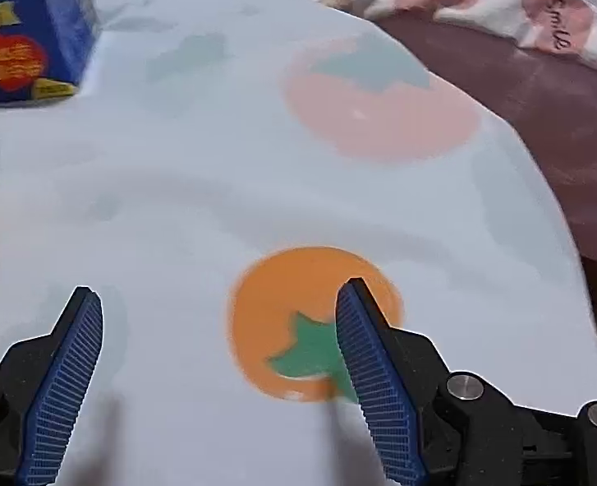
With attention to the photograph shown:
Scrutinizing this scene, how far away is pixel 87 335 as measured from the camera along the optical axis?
0.350 ft

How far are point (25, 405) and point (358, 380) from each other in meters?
0.068

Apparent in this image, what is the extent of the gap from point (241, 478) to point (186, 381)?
0.035 m

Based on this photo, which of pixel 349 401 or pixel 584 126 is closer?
pixel 349 401

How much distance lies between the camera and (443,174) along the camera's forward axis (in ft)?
0.627

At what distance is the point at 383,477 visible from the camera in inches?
5.20

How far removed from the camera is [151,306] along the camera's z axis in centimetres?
16.4

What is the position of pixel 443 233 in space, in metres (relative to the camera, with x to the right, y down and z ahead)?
(0.052, -0.002, 0.177)

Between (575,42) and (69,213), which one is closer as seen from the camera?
(69,213)

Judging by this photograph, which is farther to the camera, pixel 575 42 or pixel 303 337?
pixel 575 42

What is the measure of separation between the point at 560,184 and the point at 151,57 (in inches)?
24.12

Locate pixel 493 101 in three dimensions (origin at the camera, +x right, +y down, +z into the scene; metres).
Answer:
(0.264, -0.176, 0.622)

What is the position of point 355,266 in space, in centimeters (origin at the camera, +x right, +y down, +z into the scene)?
(1.9, 0.8, 17.1)

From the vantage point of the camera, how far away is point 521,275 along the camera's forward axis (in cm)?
16.8

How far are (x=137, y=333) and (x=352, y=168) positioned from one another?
3.90 inches

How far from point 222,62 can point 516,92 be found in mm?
501

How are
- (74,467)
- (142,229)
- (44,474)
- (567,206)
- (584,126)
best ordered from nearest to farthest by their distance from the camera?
(44,474) < (74,467) < (142,229) < (584,126) < (567,206)

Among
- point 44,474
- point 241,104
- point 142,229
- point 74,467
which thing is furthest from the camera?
point 241,104

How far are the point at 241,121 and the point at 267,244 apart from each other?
63mm

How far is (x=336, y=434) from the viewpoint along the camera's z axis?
140mm

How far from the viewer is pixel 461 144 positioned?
0.201 metres

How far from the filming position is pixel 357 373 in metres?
0.110

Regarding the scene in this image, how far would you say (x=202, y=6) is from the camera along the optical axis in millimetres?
269
